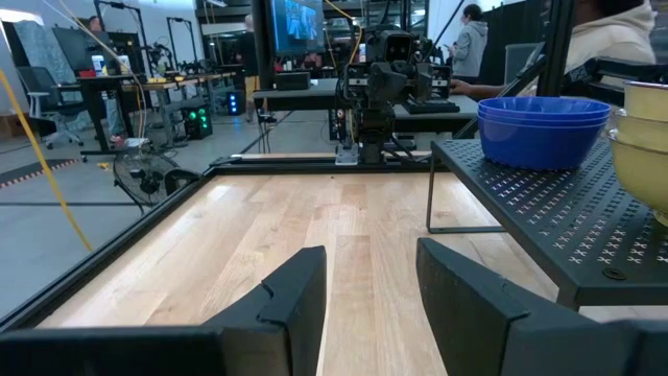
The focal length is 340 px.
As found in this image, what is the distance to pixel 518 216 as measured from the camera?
23.7cm

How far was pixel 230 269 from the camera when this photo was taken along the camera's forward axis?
437mm

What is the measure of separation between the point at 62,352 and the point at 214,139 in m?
5.557

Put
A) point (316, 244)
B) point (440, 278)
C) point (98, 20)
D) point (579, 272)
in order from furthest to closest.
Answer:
point (98, 20), point (316, 244), point (579, 272), point (440, 278)

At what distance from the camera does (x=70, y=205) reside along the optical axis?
301.9 centimetres

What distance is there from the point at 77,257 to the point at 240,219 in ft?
7.466

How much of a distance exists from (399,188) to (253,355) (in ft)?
2.111

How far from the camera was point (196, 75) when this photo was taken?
5059mm

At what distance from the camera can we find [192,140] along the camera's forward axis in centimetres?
521.5

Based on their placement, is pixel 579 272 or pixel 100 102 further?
pixel 100 102

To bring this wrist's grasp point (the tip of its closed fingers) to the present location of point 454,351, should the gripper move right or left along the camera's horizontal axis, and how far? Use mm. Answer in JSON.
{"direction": "right", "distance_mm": 18}

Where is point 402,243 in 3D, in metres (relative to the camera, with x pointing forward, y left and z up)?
(0.478, -0.093, -0.074)

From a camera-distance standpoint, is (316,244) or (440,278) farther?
(316,244)

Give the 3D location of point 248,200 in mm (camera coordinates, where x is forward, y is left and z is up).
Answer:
(653, 170, -16)

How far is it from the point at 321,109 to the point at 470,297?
3.757ft

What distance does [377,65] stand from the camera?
1.735 feet

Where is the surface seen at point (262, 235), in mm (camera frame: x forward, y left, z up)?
(518, 114, -67)

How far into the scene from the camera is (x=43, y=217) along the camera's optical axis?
2.790m

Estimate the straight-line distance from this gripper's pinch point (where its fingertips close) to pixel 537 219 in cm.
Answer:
17.7

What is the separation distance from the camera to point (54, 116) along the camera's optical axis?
5137mm

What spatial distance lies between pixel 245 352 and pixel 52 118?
22.442 feet

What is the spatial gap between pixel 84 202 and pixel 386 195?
11.325 feet

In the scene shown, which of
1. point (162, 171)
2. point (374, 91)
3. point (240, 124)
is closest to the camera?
point (374, 91)

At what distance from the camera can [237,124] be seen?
19.804 feet

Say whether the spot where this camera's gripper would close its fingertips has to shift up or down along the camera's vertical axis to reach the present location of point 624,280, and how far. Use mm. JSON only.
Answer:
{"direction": "down", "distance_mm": 26}

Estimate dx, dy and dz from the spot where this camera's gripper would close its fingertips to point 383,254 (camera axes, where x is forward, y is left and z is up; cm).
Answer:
(34.7, -5.3, -6.5)

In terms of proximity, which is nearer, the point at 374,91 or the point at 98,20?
the point at 374,91
